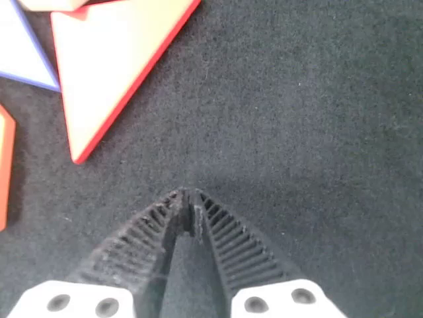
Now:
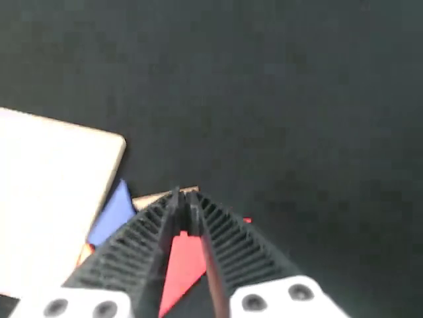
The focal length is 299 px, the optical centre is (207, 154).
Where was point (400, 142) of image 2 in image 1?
out of view
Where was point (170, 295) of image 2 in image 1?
[99, 124]
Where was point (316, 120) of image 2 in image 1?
out of view
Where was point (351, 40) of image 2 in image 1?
out of view
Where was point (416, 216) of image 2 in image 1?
out of view
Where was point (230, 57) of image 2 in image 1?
out of view
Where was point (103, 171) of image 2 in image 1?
out of view
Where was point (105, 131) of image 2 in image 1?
out of view
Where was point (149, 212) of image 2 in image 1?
on the gripper
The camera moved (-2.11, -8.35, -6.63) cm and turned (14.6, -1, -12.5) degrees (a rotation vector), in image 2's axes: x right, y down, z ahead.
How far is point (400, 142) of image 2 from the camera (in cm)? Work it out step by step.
Same point in image 1: out of view, so can't triangulate
Estimated depth ≈ 24.5 cm
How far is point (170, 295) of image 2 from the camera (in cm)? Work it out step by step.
Same point in image 1: (99, 124)
Lens distortion: small
Corrected for the turn = (99, 124) rotated by (-14.6, 1, 12.5) degrees = (106, 178)
Parallax in y = 178 − 295 = -117 px
Pixels from centre = 178 − 154 = 24 px
Depth = (focal length × move down − pixels from centre × move ahead) ÷ parallax = (299 × (-8.35) − 24 × (-6.63)) ÷ (-117) = (-2496.65 − (-159.12)) ÷ (-117) = -2337.53 ÷ (-117) = 20.0 cm
